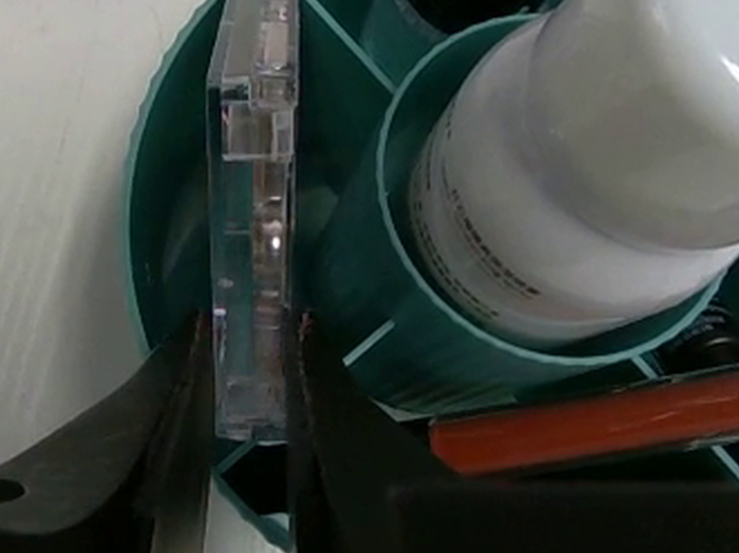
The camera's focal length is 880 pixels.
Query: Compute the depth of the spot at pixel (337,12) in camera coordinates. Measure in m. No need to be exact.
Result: Around 0.20 m.
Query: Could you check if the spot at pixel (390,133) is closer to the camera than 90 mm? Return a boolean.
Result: False
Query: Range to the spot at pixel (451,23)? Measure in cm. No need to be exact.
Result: I'd say 16 cm.
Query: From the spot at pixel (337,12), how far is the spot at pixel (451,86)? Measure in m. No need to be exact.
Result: They're about 0.05 m apart.
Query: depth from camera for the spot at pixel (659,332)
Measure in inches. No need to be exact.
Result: It's about 6 in away.
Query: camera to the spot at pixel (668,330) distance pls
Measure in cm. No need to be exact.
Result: The camera is 14 cm from the spot at pixel (668,330).
